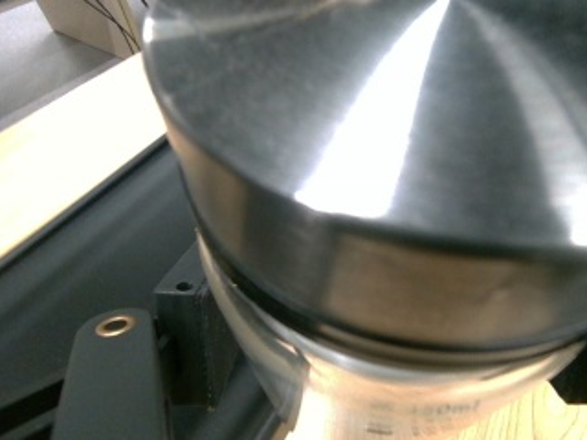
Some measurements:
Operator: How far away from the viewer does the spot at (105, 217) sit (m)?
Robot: Roughly 0.280 metres.
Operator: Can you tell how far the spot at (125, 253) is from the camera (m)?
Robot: I'd estimate 0.259 metres.
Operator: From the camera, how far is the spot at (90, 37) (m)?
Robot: The spot at (90, 37) sits about 1.722 metres away.
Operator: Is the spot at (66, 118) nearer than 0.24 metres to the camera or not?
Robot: No
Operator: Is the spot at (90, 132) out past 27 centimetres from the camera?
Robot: Yes
